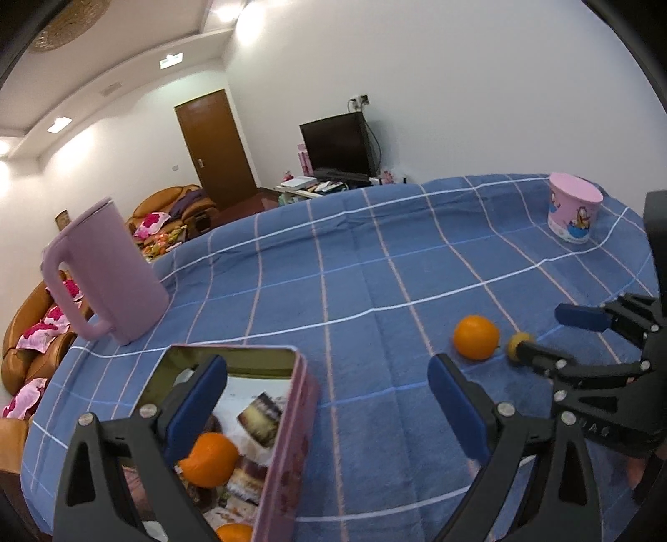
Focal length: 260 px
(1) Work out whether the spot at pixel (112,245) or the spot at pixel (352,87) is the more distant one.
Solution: The spot at pixel (352,87)
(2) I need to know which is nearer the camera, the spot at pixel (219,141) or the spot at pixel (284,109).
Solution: The spot at pixel (284,109)
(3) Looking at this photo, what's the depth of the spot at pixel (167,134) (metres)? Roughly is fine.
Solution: Around 2.9 m
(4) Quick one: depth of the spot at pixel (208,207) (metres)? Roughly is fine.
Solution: Around 2.9 m
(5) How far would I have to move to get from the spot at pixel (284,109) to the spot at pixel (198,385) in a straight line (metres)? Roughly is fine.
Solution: Around 2.8 m
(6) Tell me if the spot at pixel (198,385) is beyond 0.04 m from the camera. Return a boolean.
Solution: True
